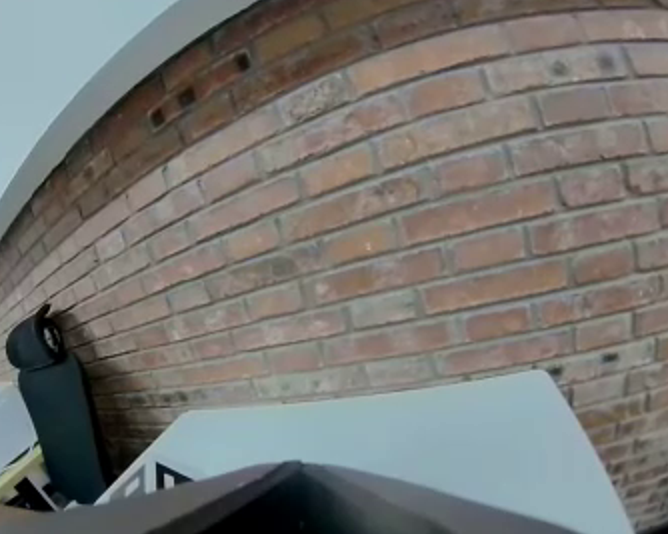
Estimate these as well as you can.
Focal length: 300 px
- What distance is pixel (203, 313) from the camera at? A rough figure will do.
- 57 centimeters.
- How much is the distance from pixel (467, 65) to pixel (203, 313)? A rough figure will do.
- 61 centimeters.
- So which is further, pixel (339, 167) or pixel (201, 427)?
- Pixel (201, 427).
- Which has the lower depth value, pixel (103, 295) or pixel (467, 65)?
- Pixel (467, 65).
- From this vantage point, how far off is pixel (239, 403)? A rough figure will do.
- 60 centimeters.
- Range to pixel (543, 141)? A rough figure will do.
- 37 centimeters.
